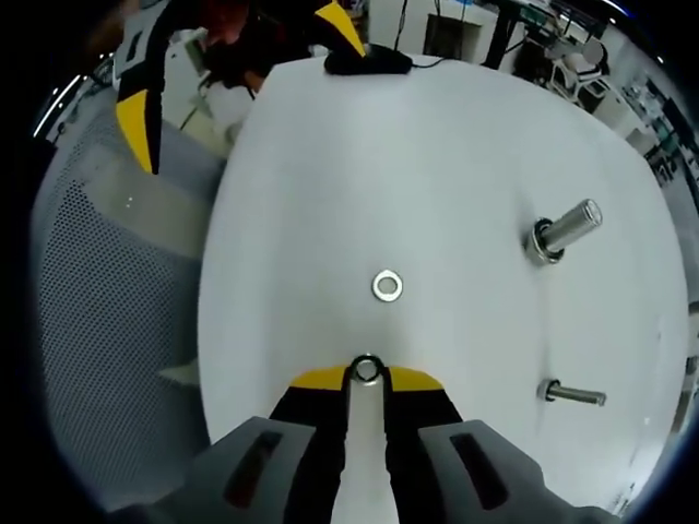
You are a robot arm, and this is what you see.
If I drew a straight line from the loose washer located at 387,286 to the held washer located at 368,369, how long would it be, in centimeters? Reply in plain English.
Measured point to point, the loose washer located at 387,286 and the held washer located at 368,369 are 5.2 centimeters apart.
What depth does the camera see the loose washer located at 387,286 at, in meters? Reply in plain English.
The loose washer located at 387,286 sits 0.141 meters from the camera.
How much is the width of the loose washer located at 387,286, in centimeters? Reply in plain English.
Side to side, the width of the loose washer located at 387,286 is about 1.9 centimeters.
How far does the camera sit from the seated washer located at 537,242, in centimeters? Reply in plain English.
The seated washer located at 537,242 sits 12.9 centimeters from the camera.
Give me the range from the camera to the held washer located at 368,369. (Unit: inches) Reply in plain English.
The distance from the camera to the held washer located at 368,369 is 5.0 inches.
